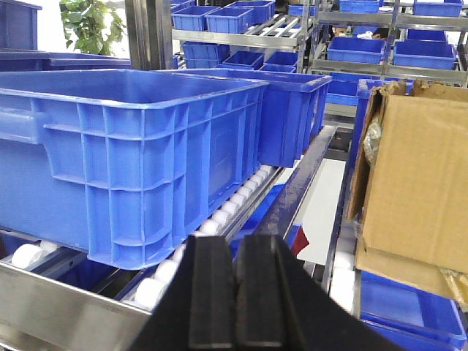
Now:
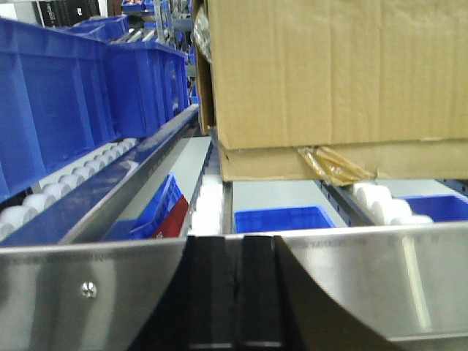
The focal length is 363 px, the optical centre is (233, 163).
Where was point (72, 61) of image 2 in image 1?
[241, 109]
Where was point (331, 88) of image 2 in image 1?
out of view
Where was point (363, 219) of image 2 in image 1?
out of view
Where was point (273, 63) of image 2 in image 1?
[437, 186]
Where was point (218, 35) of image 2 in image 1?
[387, 148]
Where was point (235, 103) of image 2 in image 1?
[388, 210]
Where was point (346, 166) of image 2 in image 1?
out of view
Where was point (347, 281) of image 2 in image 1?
out of view
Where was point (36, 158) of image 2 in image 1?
[204, 201]
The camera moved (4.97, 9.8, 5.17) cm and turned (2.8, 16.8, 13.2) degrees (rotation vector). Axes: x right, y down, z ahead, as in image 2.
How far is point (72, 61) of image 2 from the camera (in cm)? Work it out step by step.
Same point in image 1: (241, 109)
Lens distortion: small
With the camera's turn undone = (241, 109) rotated by (-2.8, -16.8, -13.2) degrees = (122, 137)
Shift in y = 137 - 61 = 76 px
Pixels from centre = 137 - 163 = -26 px
Depth = (focal length * move down - pixels from centre * move ahead) / shift = (363 * 9.8 - (-26) * 5.17) / 76 = (3557.4 - (-134.42)) / 76 = 3691.82 / 76 = 48.6 cm
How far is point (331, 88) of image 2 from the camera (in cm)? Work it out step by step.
Same point in image 1: out of view, so can't triangulate
Estimated depth: about 32.8 cm
